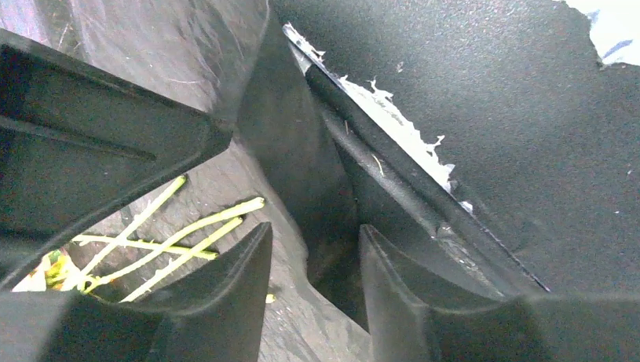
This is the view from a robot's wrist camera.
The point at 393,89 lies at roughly 4.4 inches from the camera.
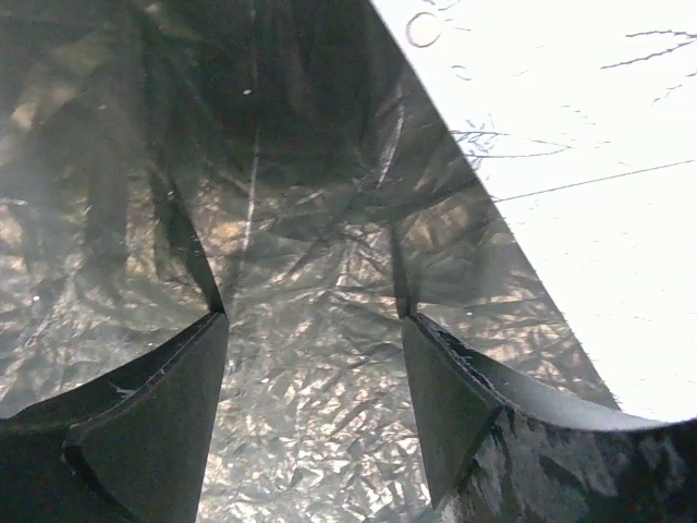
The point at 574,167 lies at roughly 5.4 inches from the camera.
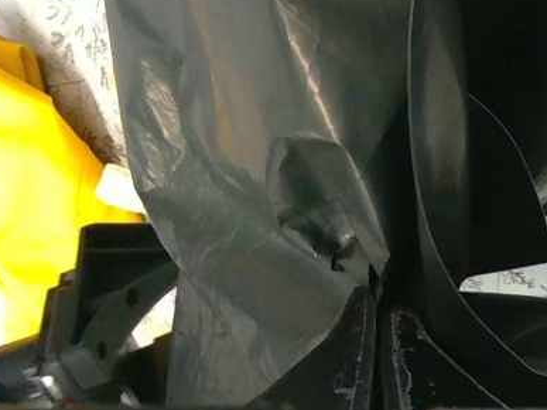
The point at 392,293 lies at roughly 5.2 inches from the camera.
